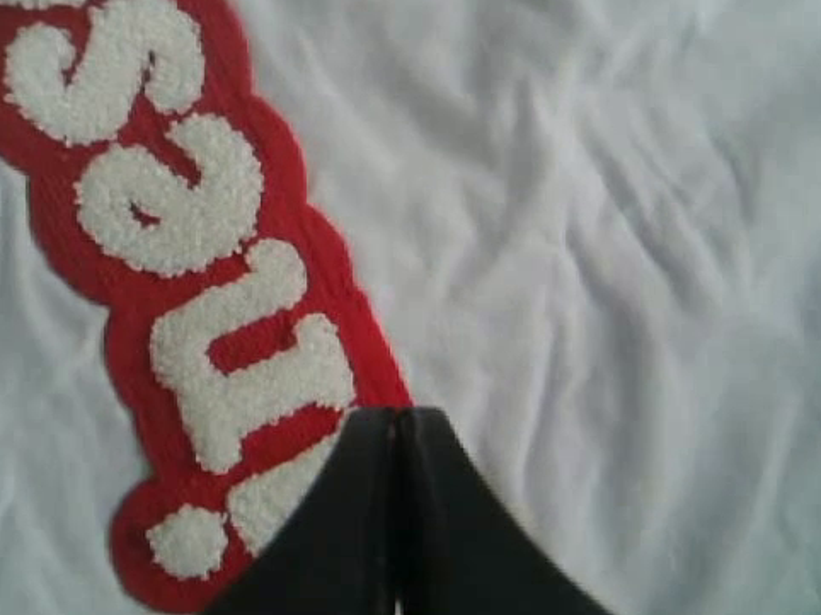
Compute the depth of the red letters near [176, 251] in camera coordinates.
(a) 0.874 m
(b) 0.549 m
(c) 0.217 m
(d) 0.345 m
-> c
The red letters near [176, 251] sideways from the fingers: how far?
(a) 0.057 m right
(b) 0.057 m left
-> b
